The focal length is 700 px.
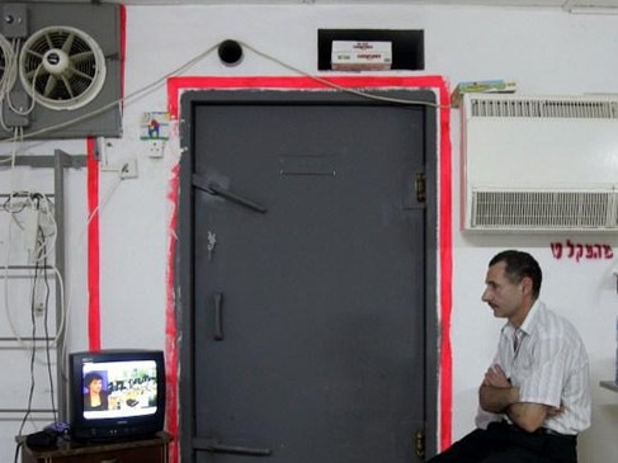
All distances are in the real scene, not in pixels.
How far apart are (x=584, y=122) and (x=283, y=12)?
1.34 metres

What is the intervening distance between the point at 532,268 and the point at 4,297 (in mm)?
2152

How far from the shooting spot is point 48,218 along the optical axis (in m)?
2.98

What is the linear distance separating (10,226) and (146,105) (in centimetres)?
77

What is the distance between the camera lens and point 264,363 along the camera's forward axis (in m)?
3.00

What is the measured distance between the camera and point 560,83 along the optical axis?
2.99 metres

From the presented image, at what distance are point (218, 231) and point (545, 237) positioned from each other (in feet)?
4.58

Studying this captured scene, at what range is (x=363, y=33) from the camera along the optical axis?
306cm

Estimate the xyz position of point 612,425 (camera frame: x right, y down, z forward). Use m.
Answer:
(1.28, 0.82, 2.92)

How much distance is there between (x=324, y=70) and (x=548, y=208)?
1108mm

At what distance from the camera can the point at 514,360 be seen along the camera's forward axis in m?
2.47

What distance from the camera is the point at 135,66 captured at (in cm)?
303

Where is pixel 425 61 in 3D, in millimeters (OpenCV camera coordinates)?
(503, -732, 3000)

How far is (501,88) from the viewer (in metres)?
2.86

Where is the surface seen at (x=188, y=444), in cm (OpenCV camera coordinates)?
(-50, 89, 296)

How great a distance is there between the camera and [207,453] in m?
2.99

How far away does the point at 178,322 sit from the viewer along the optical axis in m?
2.98

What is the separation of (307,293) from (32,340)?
117cm
